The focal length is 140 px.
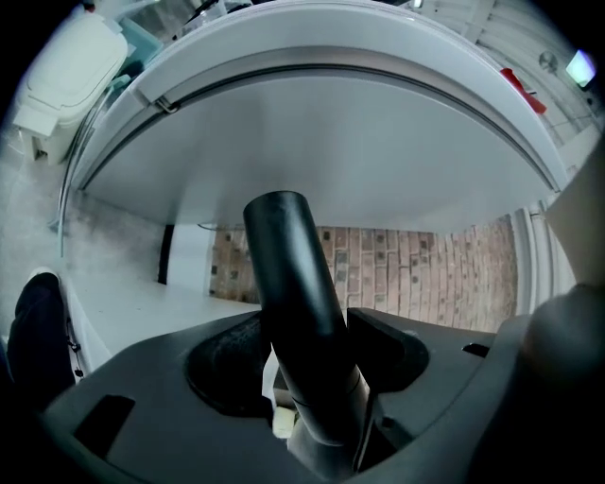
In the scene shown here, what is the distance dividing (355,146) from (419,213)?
0.310 meters

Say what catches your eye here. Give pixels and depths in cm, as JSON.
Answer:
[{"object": "tube", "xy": [301, 311], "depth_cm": 8.7}]

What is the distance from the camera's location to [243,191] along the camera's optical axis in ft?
0.984

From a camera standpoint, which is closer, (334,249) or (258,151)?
(258,151)

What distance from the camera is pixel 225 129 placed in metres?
0.139

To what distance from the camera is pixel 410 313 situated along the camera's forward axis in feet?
1.658

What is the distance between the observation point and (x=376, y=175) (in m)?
0.217

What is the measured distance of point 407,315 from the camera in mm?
505

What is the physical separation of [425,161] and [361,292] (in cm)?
50.7

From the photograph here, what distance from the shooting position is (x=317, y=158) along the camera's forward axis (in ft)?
0.636

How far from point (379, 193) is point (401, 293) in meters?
0.484

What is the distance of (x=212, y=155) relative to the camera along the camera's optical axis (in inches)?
7.14

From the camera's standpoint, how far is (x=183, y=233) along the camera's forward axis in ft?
2.059

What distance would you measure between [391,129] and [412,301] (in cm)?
66.2

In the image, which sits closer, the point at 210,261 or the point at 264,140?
the point at 264,140

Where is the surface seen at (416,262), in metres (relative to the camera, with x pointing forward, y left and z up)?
(0.546, -0.494, -0.094)

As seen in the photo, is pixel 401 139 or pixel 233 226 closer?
pixel 401 139

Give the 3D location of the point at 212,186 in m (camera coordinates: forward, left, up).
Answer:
(0.276, 0.210, 0.123)
